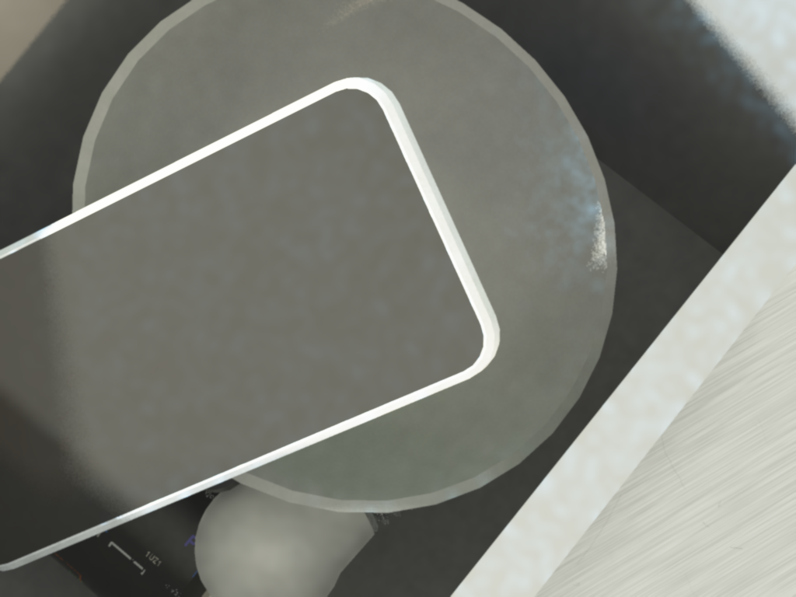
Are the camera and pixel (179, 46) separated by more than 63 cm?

no

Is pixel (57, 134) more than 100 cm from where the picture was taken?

no

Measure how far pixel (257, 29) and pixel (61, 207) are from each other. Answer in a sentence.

It's about 10.9 cm.

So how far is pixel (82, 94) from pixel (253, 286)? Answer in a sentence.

It's about 12.7 cm.

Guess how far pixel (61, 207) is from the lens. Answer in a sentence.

That's 52.0 cm.

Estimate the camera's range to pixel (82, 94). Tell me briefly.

About 47.5 cm.

